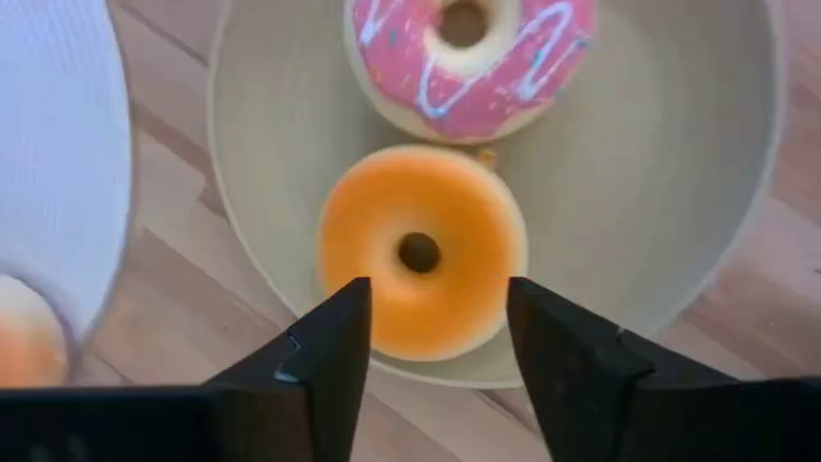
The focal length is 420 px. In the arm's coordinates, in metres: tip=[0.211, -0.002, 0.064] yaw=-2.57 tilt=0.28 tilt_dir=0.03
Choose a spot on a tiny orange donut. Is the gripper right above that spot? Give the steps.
Tiny orange donut: pixel (423, 222)
Going straight down, the gripper lands at: (465, 260)
Gap right in the picture ≈ -0.015 m
Gap up in the picture ≈ 0.012 m
Picture right, in the arm's axes = (cos(yaw), sin(yaw)) = (cos(-2.57), sin(-2.57)) = (-0.841, -0.541)
Picture up, in the arm's axes = (-sin(yaw), cos(yaw)) = (0.541, -0.841)
Move = gap right × picture right + gap up × picture up = -0.015 × (-0.841, -0.541) + 0.012 × (0.541, -0.841) = (0.019, -0.002) m
Target = tip + move = (0.211, -0.002) + (0.019, -0.002) = (0.230, -0.004) m
Distance to move = √(0.019² + (-0.002)²) = 0.019 m
Lined up (within 0.02 m)? 0.019 < 0.02, so yes
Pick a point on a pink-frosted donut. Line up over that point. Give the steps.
Pink-frosted donut: pixel (459, 95)
Going straight down, the gripper lands at: (465, 260)
Gap right in the picture ≈ -0.003 m
Gap up in the picture ≈ 0.054 m
Picture right, in the arm's axes = (cos(yaw), sin(yaw)) = (cos(-2.57), sin(-2.57)) = (-0.841, -0.541)
Picture up, in the arm's axes = (-sin(yaw), cos(yaw)) = (0.541, -0.841)
Move = gap right × picture right + gap up × picture up = -0.003 × (-0.841, -0.541) + 0.054 × (0.541, -0.841) = (0.032, -0.044) m
Target = tip + move = (0.211, -0.002) + (0.032, -0.044) = (0.243, -0.046) m
Distance to move = √(0.032² + (-0.044)²) = 0.054 m
Lined up before moving (within 0.02 m)? 0.054 ≥ 0.02, so no
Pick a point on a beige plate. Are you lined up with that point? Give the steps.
Beige plate: pixel (634, 172)
Going straight down, the gripper lands at: (465, 260)
Gap right in the picture ≈ 0.059 m
Gap up in the picture ≈ 0.030 m
Picture right, in the arm's axes = (cos(yaw), sin(yaw)) = (cos(-2.57), sin(-2.57)) = (-0.841, -0.541)
Picture up, in the arm's axes = (-sin(yaw), cos(yaw)) = (0.541, -0.841)
Move = gap right × picture right + gap up × picture up = 0.059 × (-0.841, -0.541) + 0.030 × (0.541, -0.841) = (-0.033, -0.057) m
Target = tip + move = (0.211, -0.002) + (-0.033, -0.057) = (0.178, -0.059) m
Distance to move = √((-0.033)² + (-0.057)²) = 0.066 m
Lined up (within 0.02 m)? 0.066 ≥ 0.02, so no
